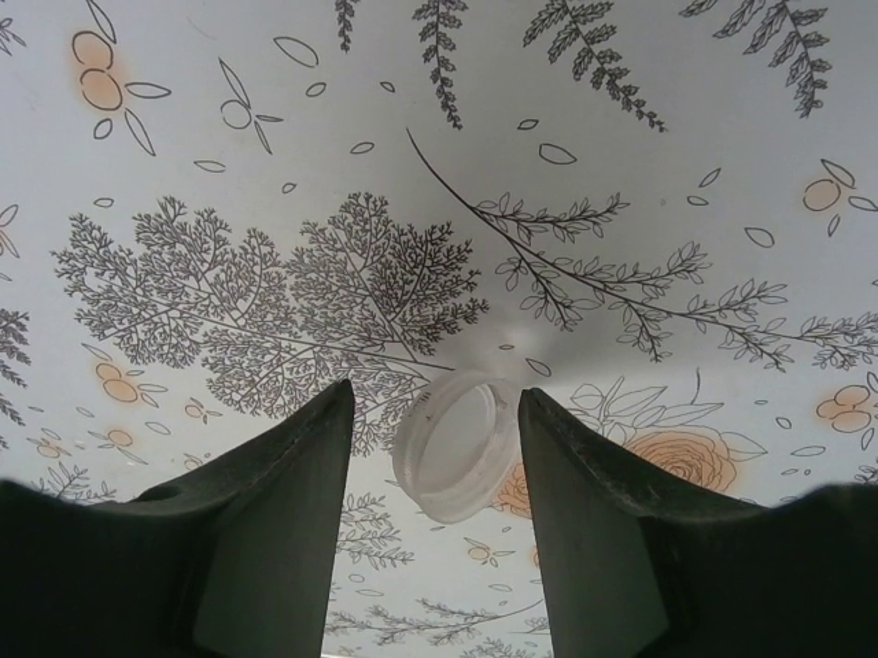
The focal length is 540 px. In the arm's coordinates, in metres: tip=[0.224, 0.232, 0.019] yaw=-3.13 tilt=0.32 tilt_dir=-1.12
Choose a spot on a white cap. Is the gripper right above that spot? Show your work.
White cap: pixel (457, 446)
Going straight down, the gripper lands at: (437, 388)
Error right in the image ≈ 0.007 m
Error up in the image ≈ -0.020 m
Image right, in the arm's axes = (cos(yaw), sin(yaw)) = (cos(-3.13), sin(-3.13)) = (-1.000, -0.012)
Image up, in the arm's axes = (-sin(yaw), cos(yaw)) = (0.012, -1.000)
Move = error right · image right + error up · image up = 0.007 · (-1.000, -0.012) + (-0.020) · (0.012, -1.000) = (-0.007, 0.020) m
Target = tip + move = (0.224, 0.232) + (-0.007, 0.020) = (0.217, 0.252) m
Distance to move = √((-0.007)² + 0.020²) = 0.021 m
Lined up (within 0.02 m)? 0.021 ≥ 0.02, so no
